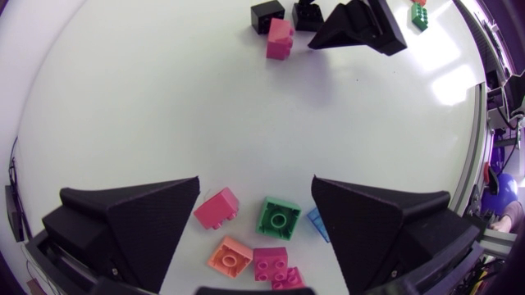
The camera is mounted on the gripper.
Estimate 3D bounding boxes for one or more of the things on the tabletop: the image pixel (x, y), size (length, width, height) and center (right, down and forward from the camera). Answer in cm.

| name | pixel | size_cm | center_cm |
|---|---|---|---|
| green toy brick | [278, 219] | [3.7, 3.3, 2.5] | [1.5, 6.3, 16.0] |

